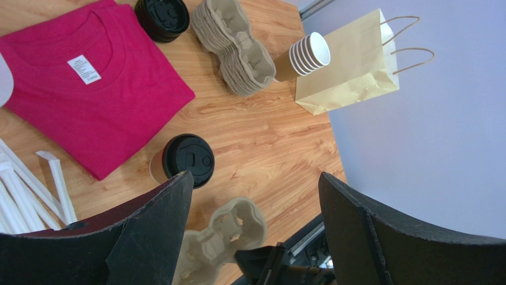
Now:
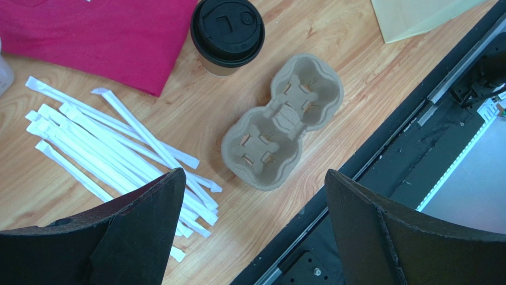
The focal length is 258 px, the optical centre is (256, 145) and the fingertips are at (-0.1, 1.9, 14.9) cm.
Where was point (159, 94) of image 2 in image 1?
[102, 179]
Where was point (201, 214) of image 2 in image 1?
out of view
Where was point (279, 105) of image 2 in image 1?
[212, 233]
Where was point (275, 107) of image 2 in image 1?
[208, 234]
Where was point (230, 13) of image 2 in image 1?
[197, 152]
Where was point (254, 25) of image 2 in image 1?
[209, 167]
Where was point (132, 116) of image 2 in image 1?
[65, 188]
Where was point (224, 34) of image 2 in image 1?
[188, 165]
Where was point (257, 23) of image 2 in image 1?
[211, 167]
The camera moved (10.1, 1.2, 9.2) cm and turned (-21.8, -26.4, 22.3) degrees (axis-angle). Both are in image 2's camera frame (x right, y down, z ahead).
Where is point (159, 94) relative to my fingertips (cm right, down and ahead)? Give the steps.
In image 1: (102, 179)
Lens distortion: small
Corrected for the turn = (102, 179) rotated by (21.8, 26.4, -22.3) degrees = (238, 110)
Shift in x = 238 − 159 = 79 px
Pixels from centre = 238 − 256 = -18 px
Depth = (focal length × move right − pixels from centre × move ahead) / shift = (258 × 10.1 − (-18) × 9.2) / 79 = (2605.8 − (-165.6)) / 79 = 2771.4 / 79 = 35.1 cm
Right of the camera = (x − centre x) × depth / focal length = (159 − 256) × 35.1 / 258 = -13.2 cm
Down from the camera = (y − centre y) × depth / focal length = (94 − 145) × 35.1 / 258 = -6.9 cm
From the fingertips = (right, down, depth) − fingertips = (-13.2, -6.9, 35.1) − (-0.1, 1.9, 14.9) = (-13.1, -8.8, 20.2) cm
Between the fingers? no
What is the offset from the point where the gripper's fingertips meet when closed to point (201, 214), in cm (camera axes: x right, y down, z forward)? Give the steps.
In image 1: out of view, so can't triangulate
Depth by eye ≈ 35.9 cm
Right of the camera ≈ -7.8 cm
Down from the camera ≈ 9.7 cm
From the fingertips = (right, down, depth) − fingertips = (-7.8, 9.7, 35.9) − (-0.1, 1.9, 14.9) = (-7.7, 7.8, 21.0) cm
Between the fingers? no
